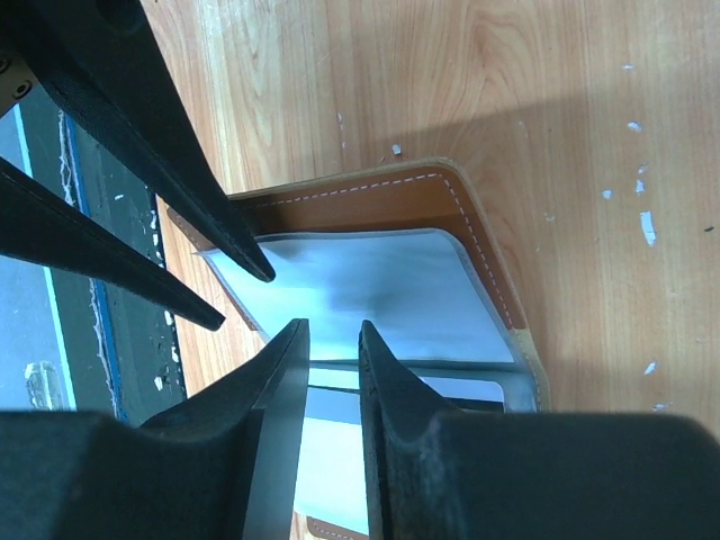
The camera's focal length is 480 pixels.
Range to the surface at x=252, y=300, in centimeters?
17 centimeters.
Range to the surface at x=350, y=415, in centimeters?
17 centimeters.
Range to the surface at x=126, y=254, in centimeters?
10 centimeters.
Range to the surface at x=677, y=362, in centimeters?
13 centimeters.
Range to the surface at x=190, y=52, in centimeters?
21 centimeters.
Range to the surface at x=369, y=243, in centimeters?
12 centimeters.
